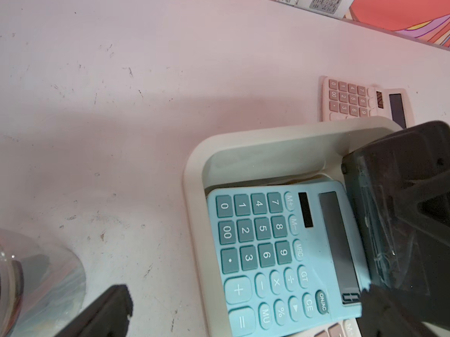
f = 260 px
I need to know whether the light blue calculator is less than 7.8 inches from the hand's fingertips. (Y/N)

Y

